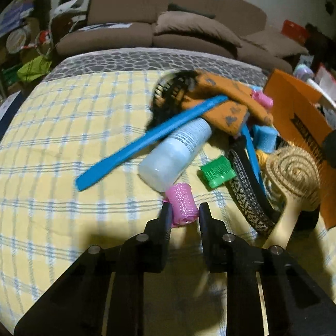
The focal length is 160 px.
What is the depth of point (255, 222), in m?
0.134
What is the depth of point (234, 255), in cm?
6.6
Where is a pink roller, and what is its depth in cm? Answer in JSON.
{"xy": [182, 203], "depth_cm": 12.5}
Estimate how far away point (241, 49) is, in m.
0.821
